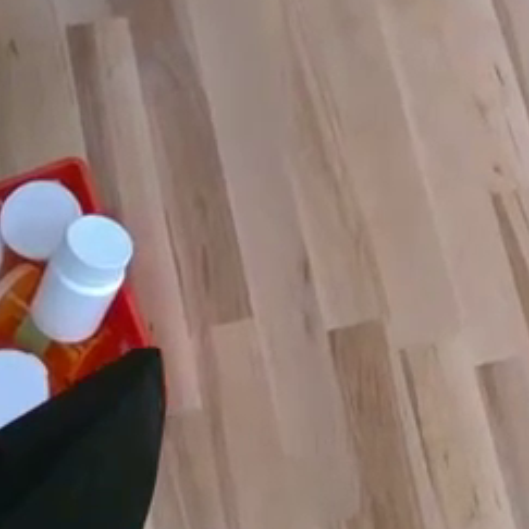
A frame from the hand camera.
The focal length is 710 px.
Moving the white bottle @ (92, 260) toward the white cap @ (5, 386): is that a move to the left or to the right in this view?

Left.

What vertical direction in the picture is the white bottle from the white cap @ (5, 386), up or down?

Up.

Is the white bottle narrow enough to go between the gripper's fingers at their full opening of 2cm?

Nope.

